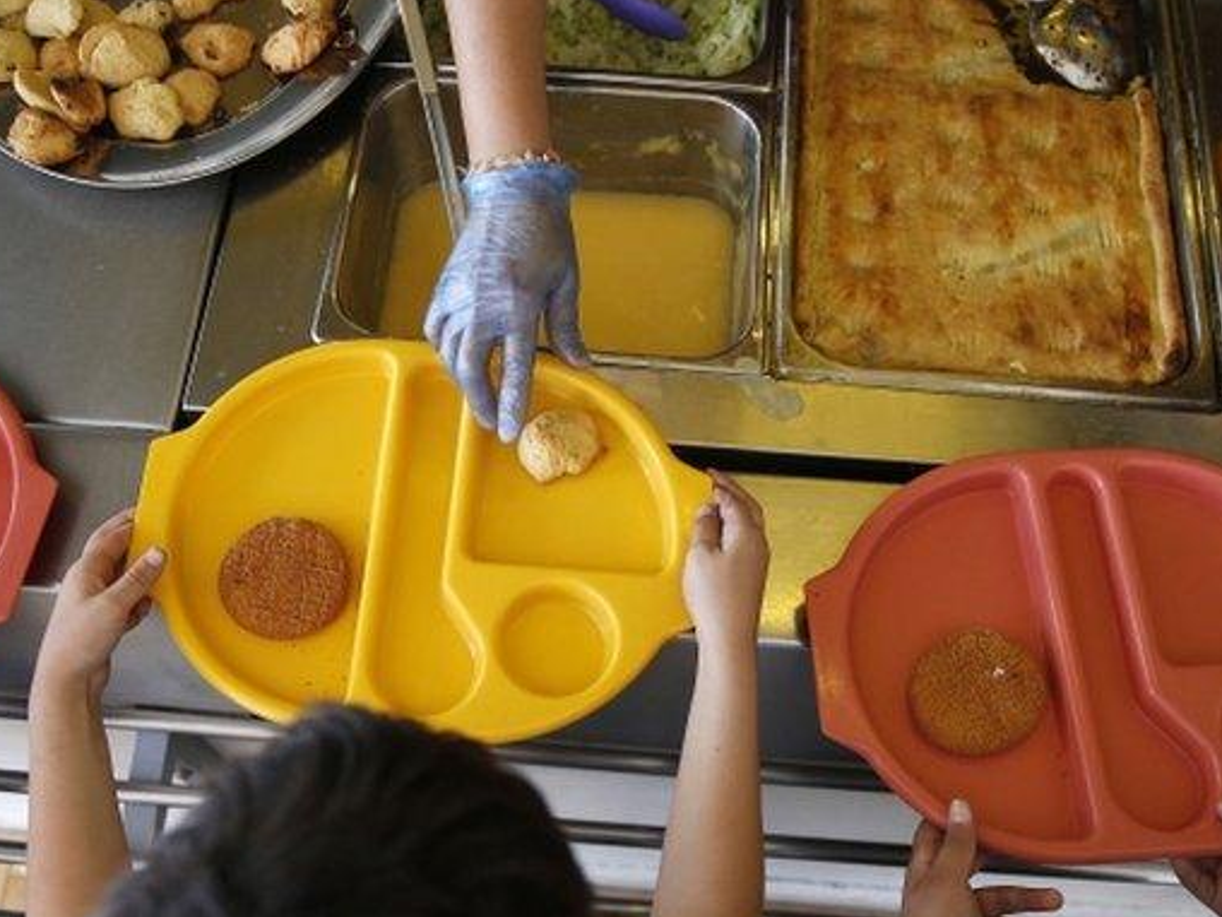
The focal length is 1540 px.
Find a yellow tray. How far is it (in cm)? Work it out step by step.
Position in the image: (426, 542)
Edge pixels: (143, 494), (677, 586)
Apparent size = sqrt((677 - 143)**2 + (586 - 494)**2) = 542 px
Real size ~ 37.3 cm
Distance from the camera = focal length * real size / apparent size = 1540 * 37.3 / 542 = 106.0 cm
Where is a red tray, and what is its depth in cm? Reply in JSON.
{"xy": [1119, 648], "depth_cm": 103.3}
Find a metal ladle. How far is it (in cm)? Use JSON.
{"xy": [1045, 13], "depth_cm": 128.0}
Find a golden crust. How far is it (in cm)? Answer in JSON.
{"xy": [968, 186], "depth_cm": 123.6}
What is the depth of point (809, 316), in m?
1.174
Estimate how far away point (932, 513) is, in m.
1.070
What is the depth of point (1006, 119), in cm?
126.4
